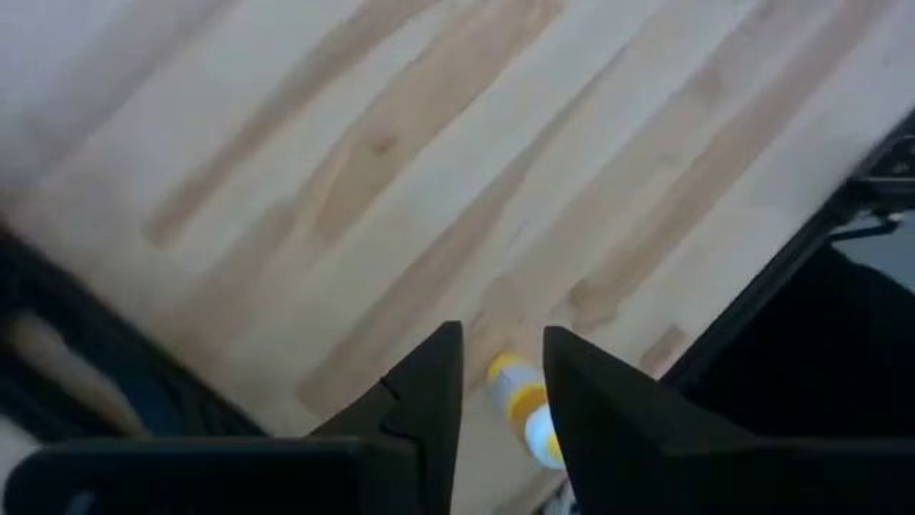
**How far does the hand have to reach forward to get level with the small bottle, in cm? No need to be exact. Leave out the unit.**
13

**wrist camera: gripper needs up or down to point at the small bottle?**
down

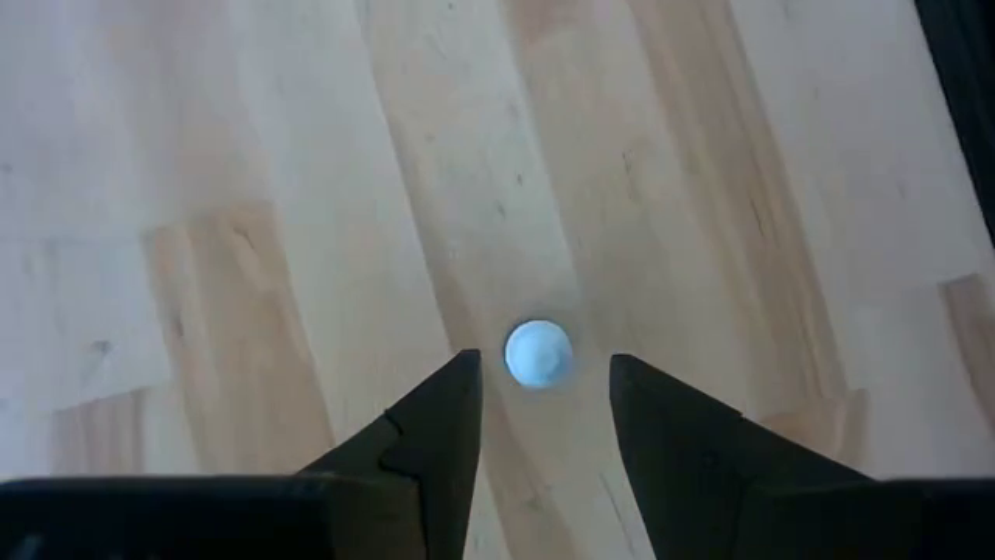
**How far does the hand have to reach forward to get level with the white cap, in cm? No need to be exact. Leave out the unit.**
2

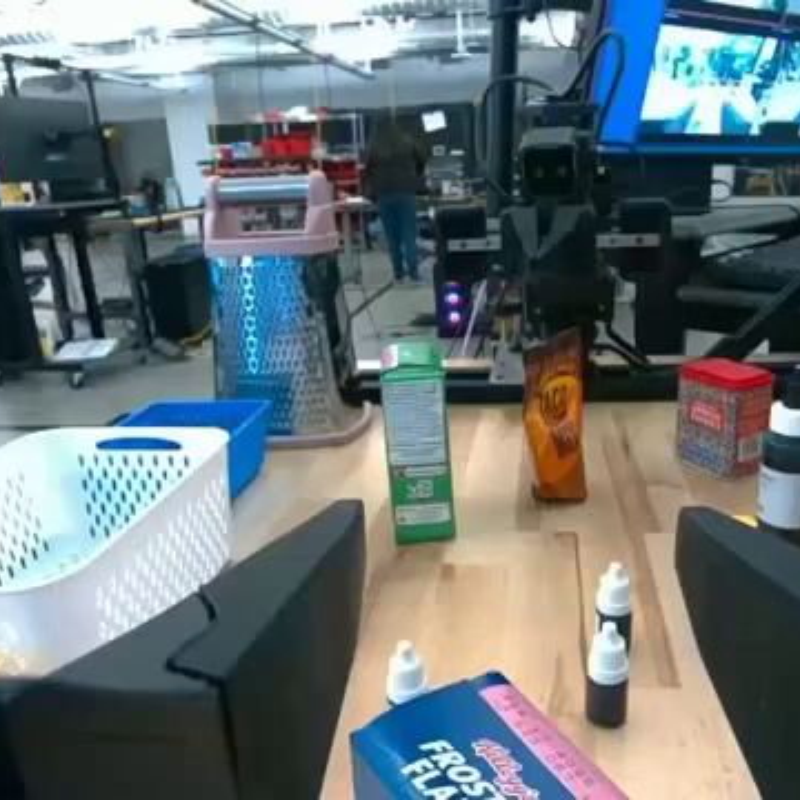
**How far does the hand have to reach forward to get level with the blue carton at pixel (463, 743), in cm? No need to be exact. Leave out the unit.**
3

